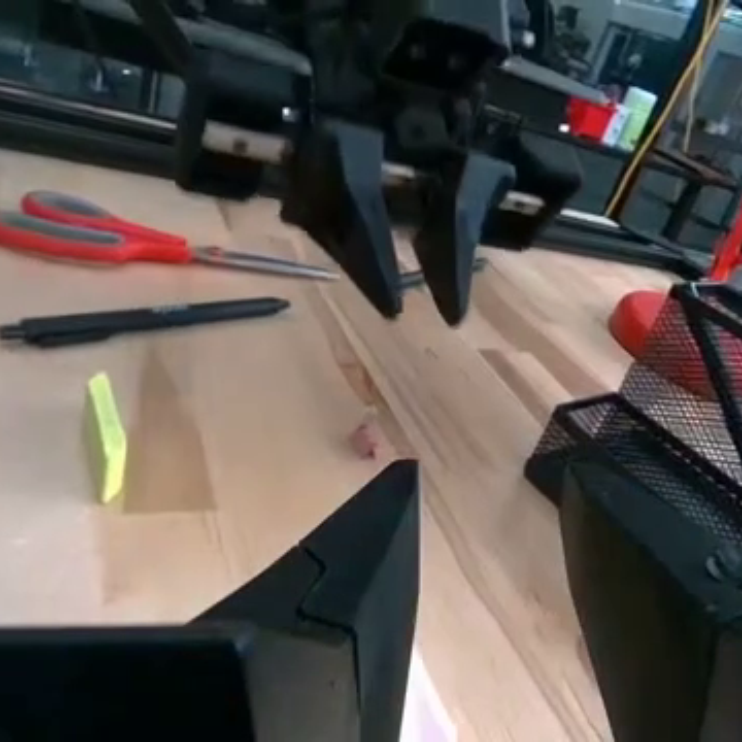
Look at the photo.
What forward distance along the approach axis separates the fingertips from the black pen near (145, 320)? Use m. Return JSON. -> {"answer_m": 0.208}
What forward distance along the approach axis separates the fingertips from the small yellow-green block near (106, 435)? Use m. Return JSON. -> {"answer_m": 0.104}
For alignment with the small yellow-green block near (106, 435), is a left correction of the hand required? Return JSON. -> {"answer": true}
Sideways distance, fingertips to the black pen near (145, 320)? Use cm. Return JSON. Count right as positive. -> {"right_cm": -14.9}
